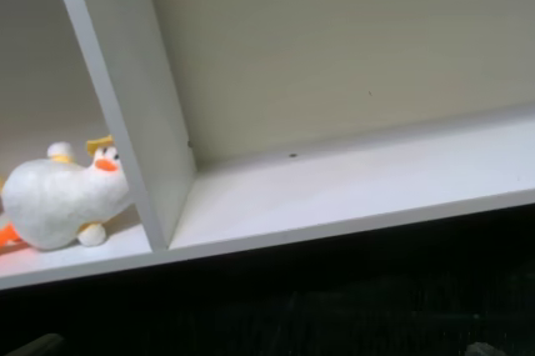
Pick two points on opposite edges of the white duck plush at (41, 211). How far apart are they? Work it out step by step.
Actual span ≈ 7.4 cm
Endpoints: (33, 160), (47, 249)
Span in pixels = √((47 − 33)² + (249 − 160)²) = 90 px
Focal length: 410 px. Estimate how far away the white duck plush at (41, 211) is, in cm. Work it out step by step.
Distance = focal length × actual span / span in pixels = 410 × 7.4 / 90 = 33.7 cm
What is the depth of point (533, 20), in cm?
41.0
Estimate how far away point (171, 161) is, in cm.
37.6
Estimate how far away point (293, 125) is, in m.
0.459
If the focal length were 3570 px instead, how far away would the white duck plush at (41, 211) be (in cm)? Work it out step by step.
Distance = focal length × actual span / span in pixels = 3570 × 7.4 / 90 = 293.5 cm
